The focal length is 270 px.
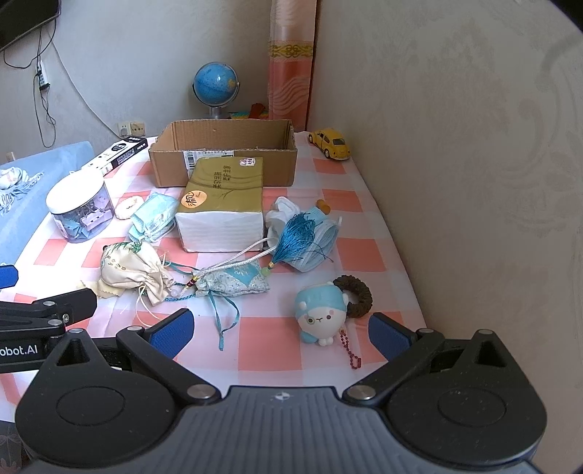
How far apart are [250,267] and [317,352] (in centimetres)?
11.0

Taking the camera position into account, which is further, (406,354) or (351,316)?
(351,316)

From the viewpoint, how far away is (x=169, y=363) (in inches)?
2.62

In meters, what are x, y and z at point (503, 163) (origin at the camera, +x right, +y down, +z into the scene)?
(0.179, -0.070, 0.157)

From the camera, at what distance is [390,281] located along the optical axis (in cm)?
29.8

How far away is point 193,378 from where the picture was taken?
0.061 m

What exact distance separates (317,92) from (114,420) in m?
0.957

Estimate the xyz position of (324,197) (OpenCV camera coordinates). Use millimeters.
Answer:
(65, -80, 407)

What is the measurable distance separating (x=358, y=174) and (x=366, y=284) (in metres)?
0.256

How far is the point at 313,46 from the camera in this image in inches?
30.00

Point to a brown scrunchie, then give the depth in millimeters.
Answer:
(355, 295), 276 millimeters

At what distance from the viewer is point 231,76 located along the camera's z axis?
1009 mm

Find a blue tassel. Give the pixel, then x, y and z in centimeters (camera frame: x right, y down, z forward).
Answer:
(297,237), at (1.6, -1.3, 28.4)

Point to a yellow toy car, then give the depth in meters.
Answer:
(329, 142), 0.497 meters

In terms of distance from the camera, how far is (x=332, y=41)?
585 mm

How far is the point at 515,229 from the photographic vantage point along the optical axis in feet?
0.499

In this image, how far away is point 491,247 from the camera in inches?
7.07

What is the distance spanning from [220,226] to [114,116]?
4.719 ft

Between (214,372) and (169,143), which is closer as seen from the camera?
(214,372)

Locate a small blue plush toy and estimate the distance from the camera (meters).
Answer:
(320, 313), 0.218 meters

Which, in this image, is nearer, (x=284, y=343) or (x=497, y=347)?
(x=497, y=347)
